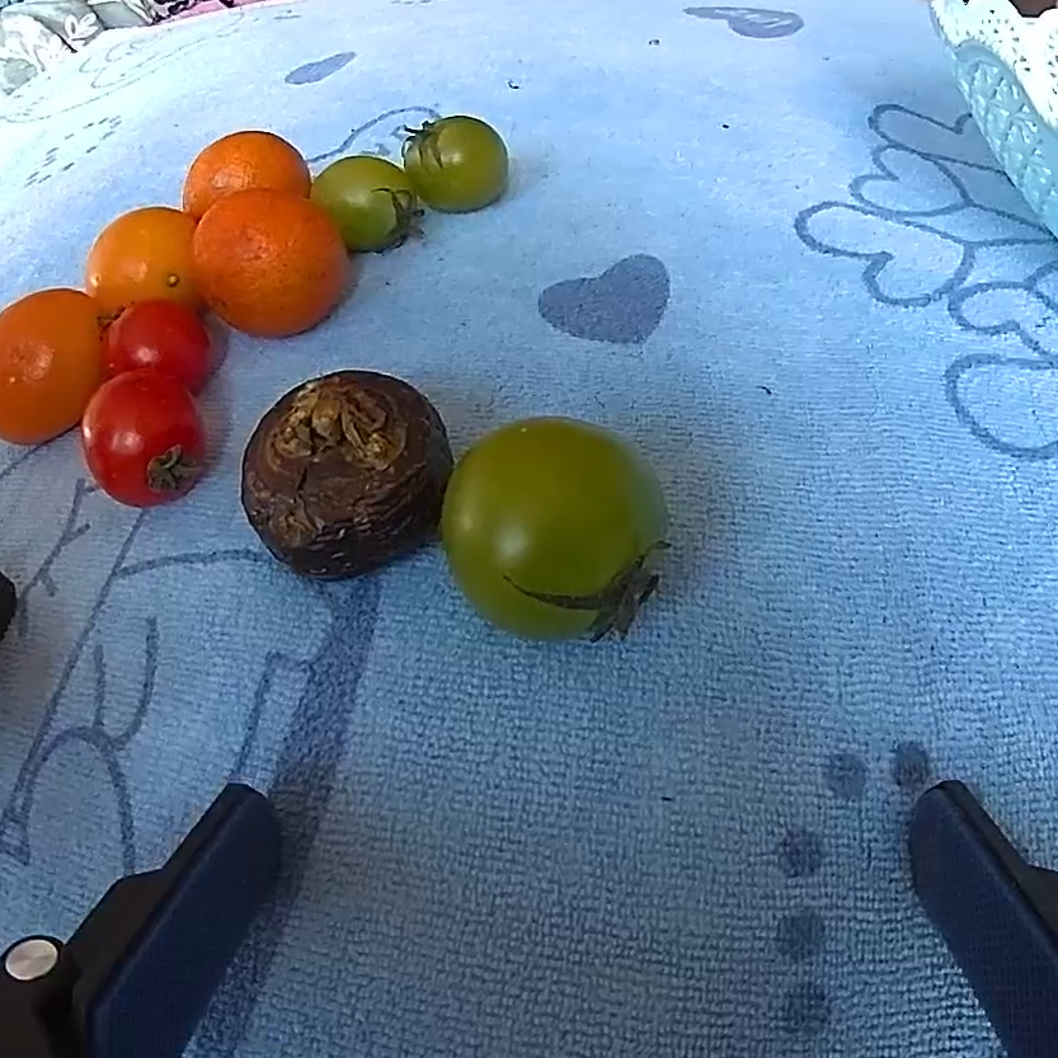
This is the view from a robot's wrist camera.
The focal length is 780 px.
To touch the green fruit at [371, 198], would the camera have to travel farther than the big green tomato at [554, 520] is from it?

Yes

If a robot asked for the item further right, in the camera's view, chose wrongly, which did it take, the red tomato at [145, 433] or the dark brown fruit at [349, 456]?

The red tomato

